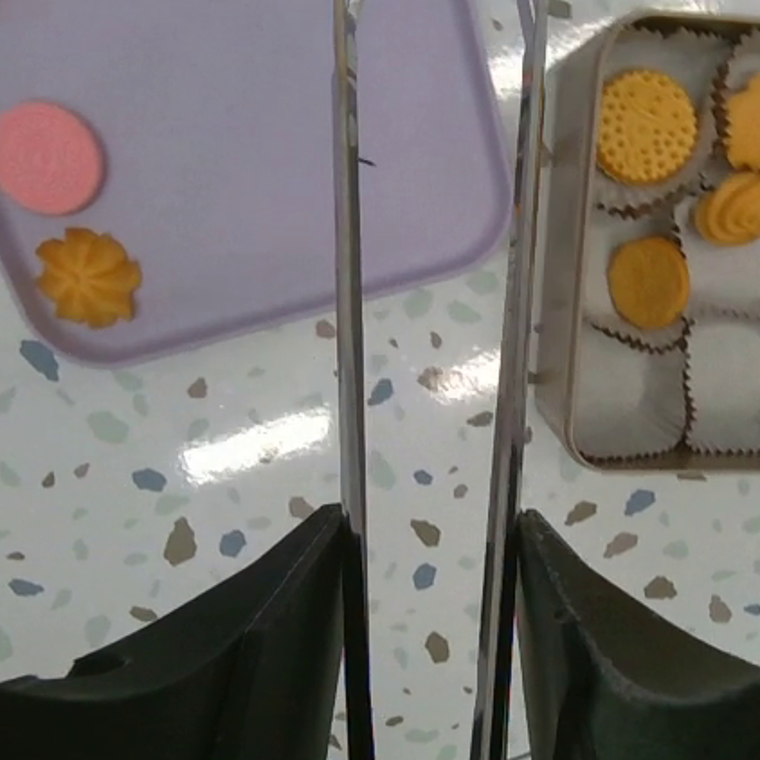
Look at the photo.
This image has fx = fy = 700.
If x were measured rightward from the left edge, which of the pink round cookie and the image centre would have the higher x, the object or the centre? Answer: the centre
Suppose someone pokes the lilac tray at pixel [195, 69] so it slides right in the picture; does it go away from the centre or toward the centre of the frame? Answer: toward the centre
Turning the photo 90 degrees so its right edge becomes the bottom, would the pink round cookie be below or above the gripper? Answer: above
